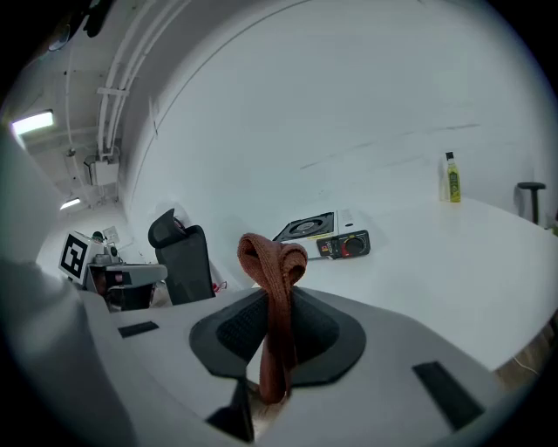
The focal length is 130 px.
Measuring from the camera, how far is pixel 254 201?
73.8 cm

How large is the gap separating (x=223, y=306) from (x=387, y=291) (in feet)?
0.939

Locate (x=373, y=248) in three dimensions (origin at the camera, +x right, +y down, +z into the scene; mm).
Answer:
(274, 73, 333)

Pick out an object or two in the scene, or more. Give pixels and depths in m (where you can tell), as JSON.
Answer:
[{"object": "dark cap", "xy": [450, 155]}, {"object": "folded rust-brown cloth", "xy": [275, 257], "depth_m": 0.103}]

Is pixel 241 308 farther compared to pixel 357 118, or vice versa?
pixel 357 118

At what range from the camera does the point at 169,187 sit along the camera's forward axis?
1075 mm

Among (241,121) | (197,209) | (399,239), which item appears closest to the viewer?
(399,239)

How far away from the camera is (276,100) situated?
0.505m

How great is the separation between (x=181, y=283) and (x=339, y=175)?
102.8 centimetres

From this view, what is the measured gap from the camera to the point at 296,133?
532 mm

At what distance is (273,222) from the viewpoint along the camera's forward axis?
73.5 centimetres

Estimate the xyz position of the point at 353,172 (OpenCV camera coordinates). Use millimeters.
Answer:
(316, -217, 500)

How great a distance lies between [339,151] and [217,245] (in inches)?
41.42

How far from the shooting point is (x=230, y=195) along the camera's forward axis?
791 mm

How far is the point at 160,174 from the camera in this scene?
1.091 metres

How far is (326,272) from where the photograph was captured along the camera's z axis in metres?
0.328

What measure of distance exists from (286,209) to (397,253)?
51.2cm

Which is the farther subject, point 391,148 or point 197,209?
point 197,209
